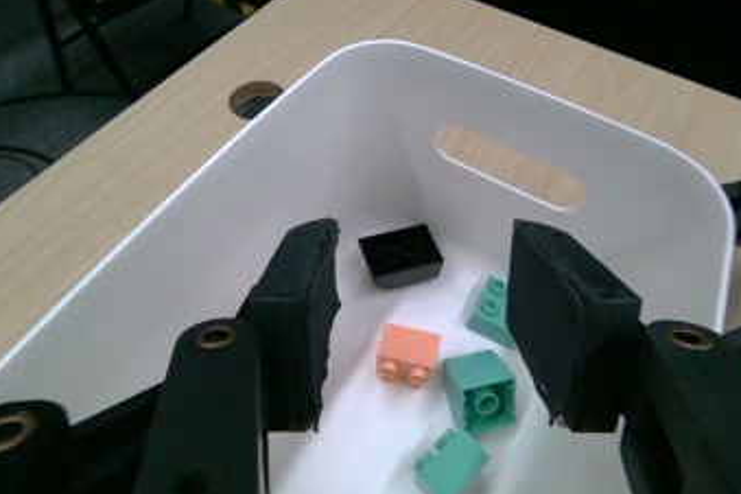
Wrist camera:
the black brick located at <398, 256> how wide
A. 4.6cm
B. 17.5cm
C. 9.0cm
A
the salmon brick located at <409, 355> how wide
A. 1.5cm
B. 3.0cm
B
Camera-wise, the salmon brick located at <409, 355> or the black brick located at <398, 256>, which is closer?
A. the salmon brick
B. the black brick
A
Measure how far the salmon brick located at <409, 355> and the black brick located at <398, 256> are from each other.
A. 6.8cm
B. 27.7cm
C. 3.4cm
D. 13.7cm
A
